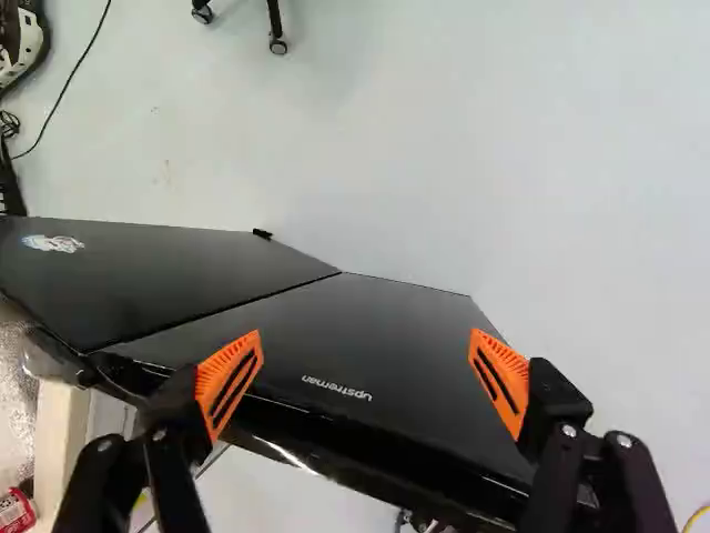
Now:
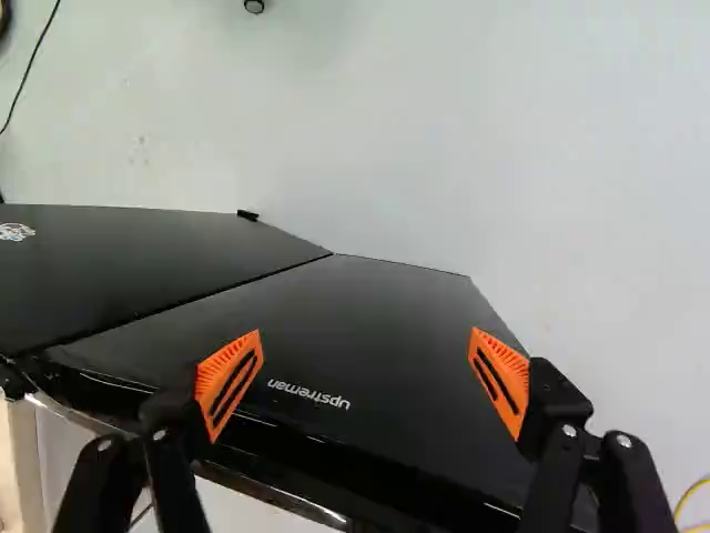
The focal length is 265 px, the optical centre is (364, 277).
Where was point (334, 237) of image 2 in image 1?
[342, 256]
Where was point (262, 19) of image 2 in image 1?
[283, 60]
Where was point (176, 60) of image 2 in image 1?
[203, 93]
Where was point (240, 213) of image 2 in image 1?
[255, 232]
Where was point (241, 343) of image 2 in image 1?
on the gripper
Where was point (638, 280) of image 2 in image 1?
[632, 302]
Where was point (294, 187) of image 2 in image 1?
[306, 209]
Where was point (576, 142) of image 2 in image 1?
[569, 174]
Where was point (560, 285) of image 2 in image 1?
[558, 306]
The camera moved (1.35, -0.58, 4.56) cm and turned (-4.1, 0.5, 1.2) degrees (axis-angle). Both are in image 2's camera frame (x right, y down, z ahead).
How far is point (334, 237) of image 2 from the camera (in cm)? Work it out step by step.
In image 1: (342, 256)
Lens distortion: small
Without the rotation = (342, 256) rotated by (4.1, -0.5, -1.2) degrees = (339, 237)
Parallax in x = 339 - 334 = 5 px, too small to triangulate
Estimated depth ≈ 95.5 cm
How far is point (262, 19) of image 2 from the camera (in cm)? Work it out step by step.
In image 1: (283, 60)
Lens distortion: small
Without the rotation = (283, 60) rotated by (4.1, -0.5, -1.2) degrees = (270, 28)
Parallax in y = 28 - 19 = 9 px, too small to triangulate
Estimated depth ≈ 87.0 cm
